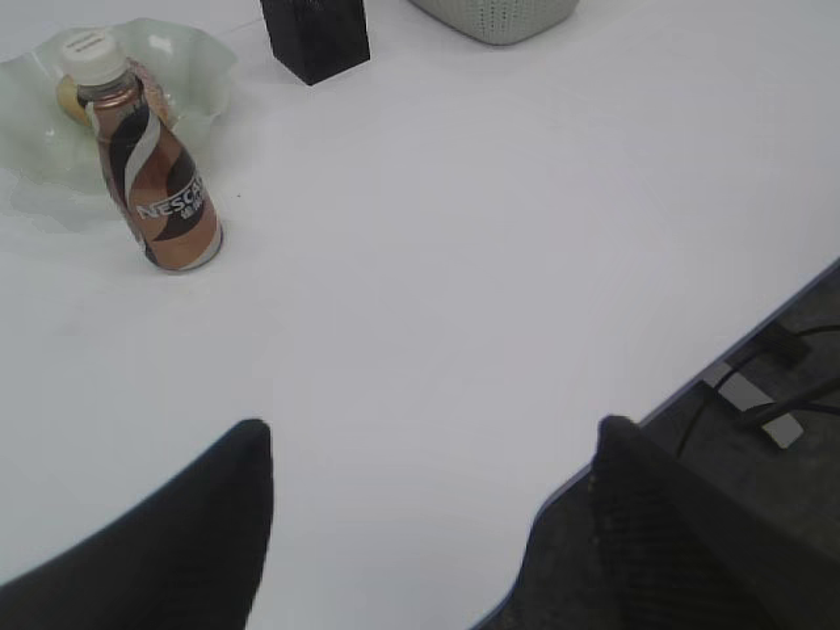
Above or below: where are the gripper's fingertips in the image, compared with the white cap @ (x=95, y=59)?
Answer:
Below.
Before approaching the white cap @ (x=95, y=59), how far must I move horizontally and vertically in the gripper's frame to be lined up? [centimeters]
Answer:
18.3 centimeters left, 6.4 centimeters up.
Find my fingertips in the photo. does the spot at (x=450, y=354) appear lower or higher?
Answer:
Higher.
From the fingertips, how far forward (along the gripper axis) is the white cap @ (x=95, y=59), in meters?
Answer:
0.278 meters.
